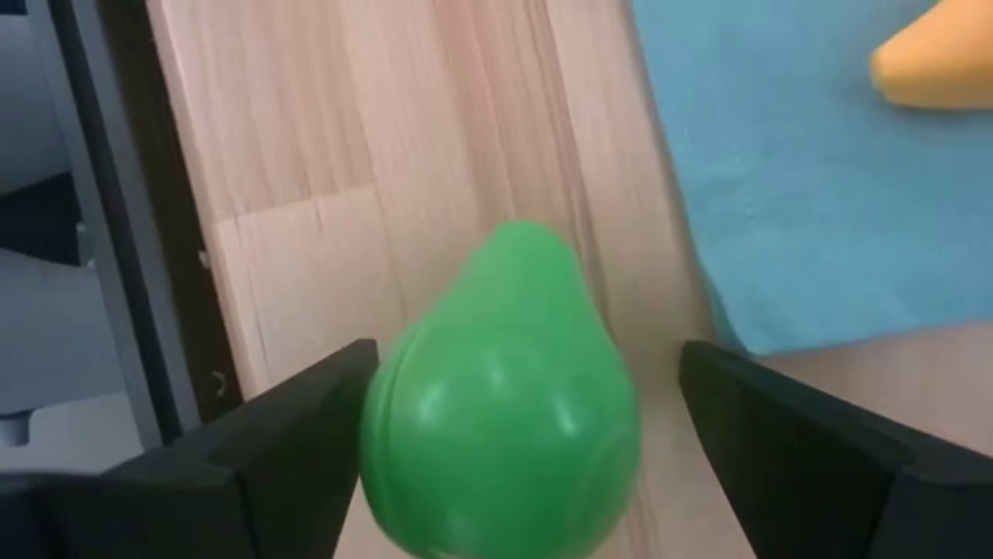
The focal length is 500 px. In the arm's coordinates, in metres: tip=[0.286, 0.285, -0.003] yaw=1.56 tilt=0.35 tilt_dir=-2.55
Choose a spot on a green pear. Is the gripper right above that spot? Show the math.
Green pear: pixel (501, 418)
Going straight down, the gripper lands at: (543, 362)
Error right in the image ≈ -0.003 m
Error up in the image ≈ 0.000 m
Image right, in the arm's axes = (cos(yaw), sin(yaw)) = (cos(1.56), sin(1.56)) = (0.011, 1.000)
Image up, in the arm's axes = (-sin(yaw), cos(yaw)) = (-1.000, 0.011)
Move = error right * image right + error up * image up = -0.003 * (0.011, 1.000) + 0.000 * (-1.000, 0.011) = (0.000, -0.003) m
Target = tip + move = (0.286, 0.285) + (0.000, -0.003) = (0.286, 0.282) m
Length of the move = sqrt(0.000^2 + (-0.003)^2) = 0.003 m
Lined up (within 0.02 m)? 0.003 < 0.02, so yes
